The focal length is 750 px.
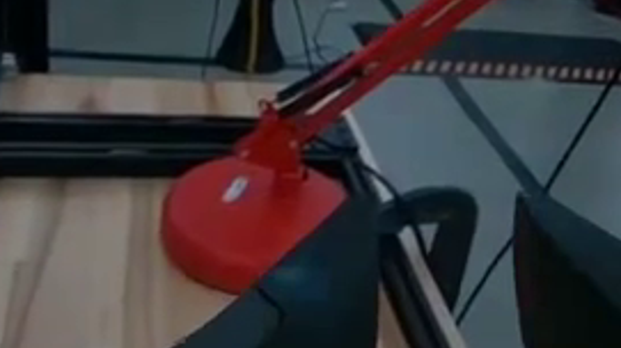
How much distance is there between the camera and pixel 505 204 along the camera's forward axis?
217.9 cm

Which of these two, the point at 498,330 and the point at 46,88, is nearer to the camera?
the point at 46,88

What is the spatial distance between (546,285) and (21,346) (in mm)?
436

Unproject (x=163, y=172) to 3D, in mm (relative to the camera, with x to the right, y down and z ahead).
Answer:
(-120, -2, 632)

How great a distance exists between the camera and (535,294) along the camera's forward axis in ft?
0.303

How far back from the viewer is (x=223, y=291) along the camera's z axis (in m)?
0.526

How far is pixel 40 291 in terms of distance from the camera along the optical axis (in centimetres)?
50.7

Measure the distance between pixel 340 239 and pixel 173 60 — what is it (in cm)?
265.5

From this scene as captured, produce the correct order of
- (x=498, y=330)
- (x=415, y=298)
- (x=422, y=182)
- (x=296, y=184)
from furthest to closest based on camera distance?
1. (x=422, y=182)
2. (x=498, y=330)
3. (x=296, y=184)
4. (x=415, y=298)

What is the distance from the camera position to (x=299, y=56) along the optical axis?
2869 millimetres

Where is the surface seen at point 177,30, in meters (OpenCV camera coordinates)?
(-0.512, -0.561, 2.909)

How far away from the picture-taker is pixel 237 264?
520mm

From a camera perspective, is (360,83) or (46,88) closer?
(360,83)

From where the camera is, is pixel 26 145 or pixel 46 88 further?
pixel 46 88

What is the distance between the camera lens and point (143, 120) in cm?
67.2

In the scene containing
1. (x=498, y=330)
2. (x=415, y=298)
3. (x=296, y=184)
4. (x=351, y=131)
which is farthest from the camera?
(x=498, y=330)

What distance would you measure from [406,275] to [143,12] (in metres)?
2.691

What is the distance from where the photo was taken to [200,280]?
529mm

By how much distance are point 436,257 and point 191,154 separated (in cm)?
22.1

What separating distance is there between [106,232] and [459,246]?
0.271 metres

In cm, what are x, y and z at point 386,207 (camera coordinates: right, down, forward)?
(5.9, 2.5, 57.0)

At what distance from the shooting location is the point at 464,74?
115.03 inches

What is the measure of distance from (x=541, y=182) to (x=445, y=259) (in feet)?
6.024
